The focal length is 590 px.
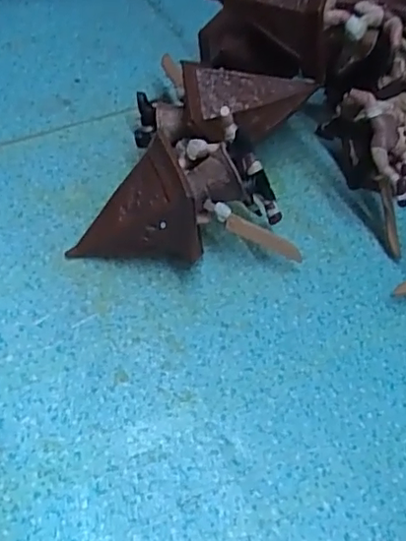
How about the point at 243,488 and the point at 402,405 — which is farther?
the point at 402,405

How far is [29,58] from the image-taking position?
1.351 feet

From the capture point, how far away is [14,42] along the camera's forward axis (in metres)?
0.420

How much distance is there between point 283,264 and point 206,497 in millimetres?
127

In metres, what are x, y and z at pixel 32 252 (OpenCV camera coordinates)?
(-0.089, -0.010, 0.309)

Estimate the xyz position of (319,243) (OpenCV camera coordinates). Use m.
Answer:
(0.065, -0.015, 0.330)

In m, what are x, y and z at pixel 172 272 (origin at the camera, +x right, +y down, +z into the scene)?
(-0.016, 0.001, 0.308)

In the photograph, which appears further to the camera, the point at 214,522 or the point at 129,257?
the point at 129,257

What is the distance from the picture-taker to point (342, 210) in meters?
0.348

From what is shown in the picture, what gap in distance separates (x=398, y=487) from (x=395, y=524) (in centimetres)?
1.5

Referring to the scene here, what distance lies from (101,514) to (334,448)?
100 mm

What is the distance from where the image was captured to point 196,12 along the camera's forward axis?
45.4cm

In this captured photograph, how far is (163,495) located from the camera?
241 mm

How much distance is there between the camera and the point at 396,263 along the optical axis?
0.326 m

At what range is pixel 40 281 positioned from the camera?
0.978 ft

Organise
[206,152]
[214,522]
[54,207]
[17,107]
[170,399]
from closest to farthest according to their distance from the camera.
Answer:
[214,522], [170,399], [206,152], [54,207], [17,107]

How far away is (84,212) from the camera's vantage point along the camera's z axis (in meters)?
0.329

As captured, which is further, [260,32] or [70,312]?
[260,32]

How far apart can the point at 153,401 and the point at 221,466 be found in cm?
4.1

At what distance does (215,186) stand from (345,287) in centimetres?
8.8

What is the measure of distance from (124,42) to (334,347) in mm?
283

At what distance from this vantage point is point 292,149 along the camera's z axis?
0.377m

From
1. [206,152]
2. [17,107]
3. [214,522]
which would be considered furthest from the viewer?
[17,107]
